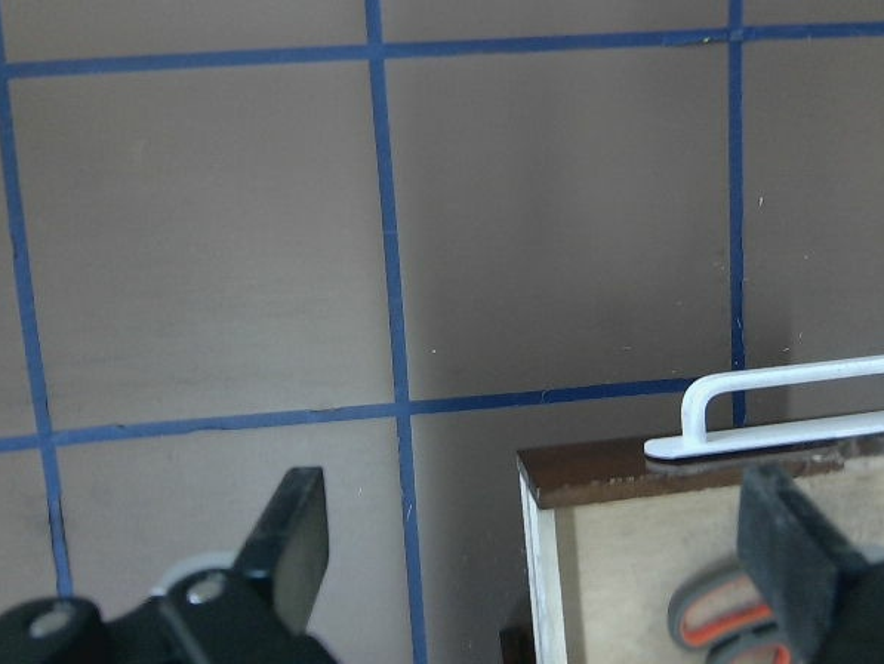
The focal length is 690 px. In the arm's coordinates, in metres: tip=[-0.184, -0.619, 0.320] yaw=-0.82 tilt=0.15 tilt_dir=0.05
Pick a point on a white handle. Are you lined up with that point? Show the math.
White handle: pixel (693, 442)
Where the gripper would land: (467, 320)
Error right in the picture ≈ 0.100 m
Error up in the picture ≈ -0.044 m
Picture right, in the arm's axes = (cos(yaw), sin(yaw)) = (cos(-0.82), sin(-0.82)) = (0.682, -0.731)
Picture up, in the arm's axes = (-sin(yaw), cos(yaw)) = (0.731, 0.682)
Move = error right × picture right + error up × picture up = 0.100 × (0.682, -0.731) + (-0.044) × (0.731, 0.682) = (0.036, -0.103) m
Goal = tip + move = (-0.184, -0.619) + (0.036, -0.103) = (-0.148, -0.722) m
Distance to move = √(0.036² + (-0.103)²) = 0.109 m
Lined up (within 0.02 m)? 0.109 ≥ 0.02, so no
